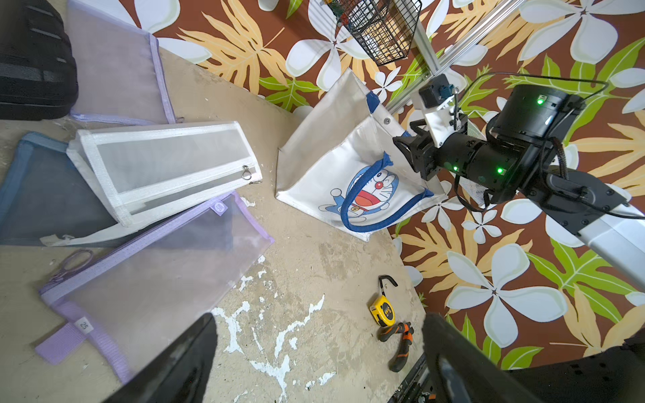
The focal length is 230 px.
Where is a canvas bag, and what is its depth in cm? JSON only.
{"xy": [348, 179], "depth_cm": 44.6}
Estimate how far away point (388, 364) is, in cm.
46.1
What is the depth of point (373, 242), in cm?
66.4
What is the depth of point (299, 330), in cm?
35.4
